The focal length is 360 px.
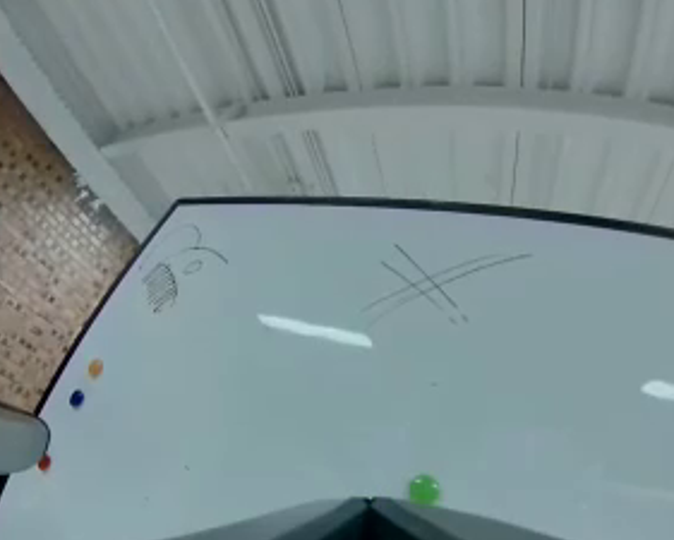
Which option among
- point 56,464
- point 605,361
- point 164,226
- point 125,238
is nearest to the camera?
point 605,361

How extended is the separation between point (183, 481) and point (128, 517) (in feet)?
0.330

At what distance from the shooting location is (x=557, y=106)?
145.3cm

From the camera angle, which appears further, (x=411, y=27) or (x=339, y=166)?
(x=339, y=166)

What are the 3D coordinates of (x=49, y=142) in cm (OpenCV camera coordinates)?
(-218.0, -100.1, 236.0)

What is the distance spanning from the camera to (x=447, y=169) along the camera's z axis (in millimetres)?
2105

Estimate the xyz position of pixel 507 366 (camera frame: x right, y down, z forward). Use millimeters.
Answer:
(189, 105, 365)

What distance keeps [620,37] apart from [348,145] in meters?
1.558

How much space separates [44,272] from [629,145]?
12.768 feet

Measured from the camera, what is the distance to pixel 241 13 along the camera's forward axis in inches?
68.25

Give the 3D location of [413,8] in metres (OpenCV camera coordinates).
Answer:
(0.326, -1.215, 1.483)

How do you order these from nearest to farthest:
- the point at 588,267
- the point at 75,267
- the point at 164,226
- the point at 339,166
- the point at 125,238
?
1. the point at 588,267
2. the point at 164,226
3. the point at 339,166
4. the point at 75,267
5. the point at 125,238

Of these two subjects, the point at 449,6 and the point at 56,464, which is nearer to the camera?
the point at 56,464

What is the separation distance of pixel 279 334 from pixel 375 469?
225mm

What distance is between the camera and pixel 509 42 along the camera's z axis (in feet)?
4.753

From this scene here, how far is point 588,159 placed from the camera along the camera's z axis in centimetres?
170.9

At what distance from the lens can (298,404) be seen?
1.353 feet

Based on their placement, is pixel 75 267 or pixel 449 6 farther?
pixel 75 267

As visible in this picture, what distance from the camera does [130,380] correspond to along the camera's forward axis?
52.1 cm

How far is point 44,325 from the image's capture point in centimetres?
237.8

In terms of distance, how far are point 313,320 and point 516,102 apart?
1.619m

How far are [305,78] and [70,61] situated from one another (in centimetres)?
193.1

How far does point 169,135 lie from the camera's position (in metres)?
2.402
